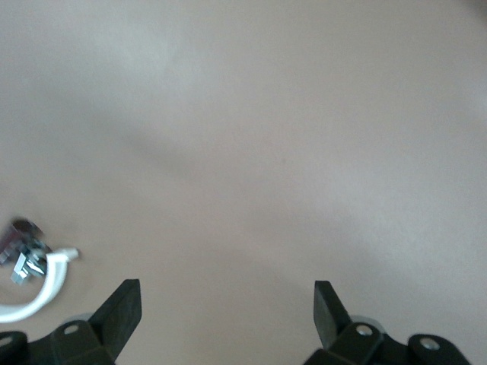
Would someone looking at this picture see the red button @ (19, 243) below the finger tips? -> no
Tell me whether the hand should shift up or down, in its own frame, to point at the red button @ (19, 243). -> down
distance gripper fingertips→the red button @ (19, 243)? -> 358 mm
